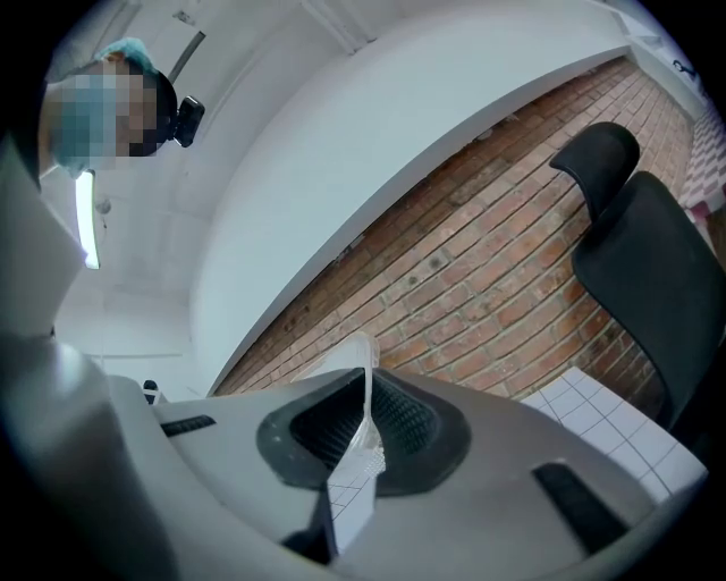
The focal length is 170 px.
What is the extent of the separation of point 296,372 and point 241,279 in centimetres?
60.9

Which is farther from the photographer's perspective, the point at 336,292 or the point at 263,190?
the point at 263,190

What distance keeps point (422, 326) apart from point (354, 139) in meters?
0.694

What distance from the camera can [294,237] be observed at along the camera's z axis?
2.026ft

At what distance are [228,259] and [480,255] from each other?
145.0 cm

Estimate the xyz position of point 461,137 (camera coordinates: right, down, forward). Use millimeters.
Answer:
(283, -443, 376)

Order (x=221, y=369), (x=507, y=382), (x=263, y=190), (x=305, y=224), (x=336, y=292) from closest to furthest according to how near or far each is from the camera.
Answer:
1. (x=507, y=382)
2. (x=305, y=224)
3. (x=336, y=292)
4. (x=263, y=190)
5. (x=221, y=369)

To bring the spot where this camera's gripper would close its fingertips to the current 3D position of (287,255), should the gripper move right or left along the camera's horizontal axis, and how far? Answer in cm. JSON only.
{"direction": "left", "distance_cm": 29.7}

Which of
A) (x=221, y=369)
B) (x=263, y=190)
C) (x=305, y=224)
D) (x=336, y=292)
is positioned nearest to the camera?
(x=305, y=224)

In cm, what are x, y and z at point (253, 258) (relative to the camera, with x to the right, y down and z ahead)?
(-58.5, -14.8, 79.7)

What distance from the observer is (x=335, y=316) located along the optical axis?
660 millimetres

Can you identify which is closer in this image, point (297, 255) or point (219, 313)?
point (297, 255)

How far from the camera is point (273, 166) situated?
2.732ft

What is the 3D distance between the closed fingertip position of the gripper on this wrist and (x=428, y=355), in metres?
0.440

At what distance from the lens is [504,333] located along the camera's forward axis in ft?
1.230

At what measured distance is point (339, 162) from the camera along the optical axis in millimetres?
538

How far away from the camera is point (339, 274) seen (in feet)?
2.185

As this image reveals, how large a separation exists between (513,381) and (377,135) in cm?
85.2

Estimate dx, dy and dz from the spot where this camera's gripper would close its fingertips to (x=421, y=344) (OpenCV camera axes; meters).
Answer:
(0.173, 0.120, 0.380)

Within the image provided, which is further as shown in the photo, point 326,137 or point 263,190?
point 263,190

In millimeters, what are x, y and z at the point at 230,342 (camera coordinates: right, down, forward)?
(-875, 361, 918)

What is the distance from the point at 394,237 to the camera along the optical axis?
0.562m

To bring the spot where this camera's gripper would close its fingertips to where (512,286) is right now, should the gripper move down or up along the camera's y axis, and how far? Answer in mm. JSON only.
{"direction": "up", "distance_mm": 53}

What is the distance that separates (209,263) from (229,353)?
3.646ft

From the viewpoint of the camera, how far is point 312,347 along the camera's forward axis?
713mm

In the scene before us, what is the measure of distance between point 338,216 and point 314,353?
0.564 metres

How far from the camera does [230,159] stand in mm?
1290
